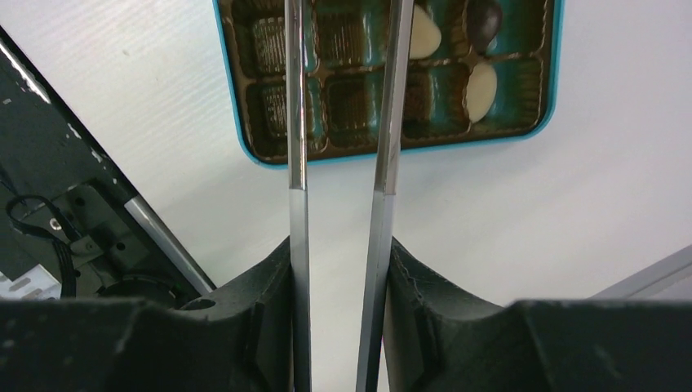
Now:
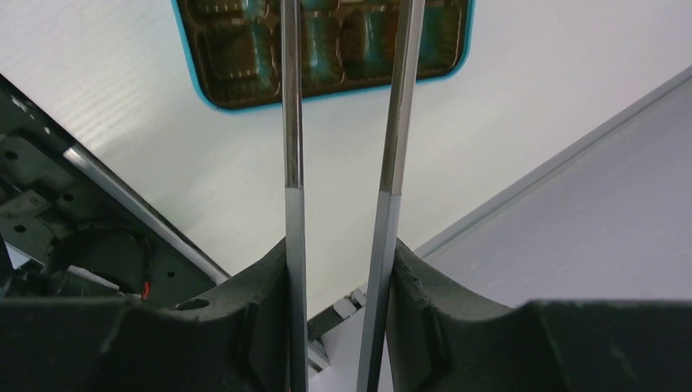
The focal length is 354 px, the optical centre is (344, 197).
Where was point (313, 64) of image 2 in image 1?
[372, 124]
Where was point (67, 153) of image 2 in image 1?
[128, 204]
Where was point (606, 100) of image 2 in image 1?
out of view
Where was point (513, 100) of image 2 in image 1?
[621, 171]
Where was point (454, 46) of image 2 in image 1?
[536, 102]
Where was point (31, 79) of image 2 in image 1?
[109, 134]
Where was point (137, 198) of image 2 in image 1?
[185, 253]
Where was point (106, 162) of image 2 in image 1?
[160, 214]
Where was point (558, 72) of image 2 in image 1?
[685, 139]
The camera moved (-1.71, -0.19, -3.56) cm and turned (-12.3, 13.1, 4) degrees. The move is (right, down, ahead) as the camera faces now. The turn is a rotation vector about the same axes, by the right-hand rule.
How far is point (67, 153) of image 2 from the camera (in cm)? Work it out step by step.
Same point in image 1: (128, 204)
Lens distortion: small
Corrected for the turn = (128, 204) rotated by (12.3, -13.1, -4) degrees = (-11, 142)
Shift in x = -11 - 67 = -78 px
Pixels from centre = -11 - 344 = -355 px
Depth = (focal length × move right - pixels from centre × move ahead) / shift = (354 × (-1.71) - (-355) × (-3.56)) / (-78) = (-605.34 - 1263.8) / (-78) = -1869.14 / (-78) = 24.0 cm
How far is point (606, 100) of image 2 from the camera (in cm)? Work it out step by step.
Same point in image 1: out of view, so can't triangulate
Depth by eye ≈ 40.1 cm
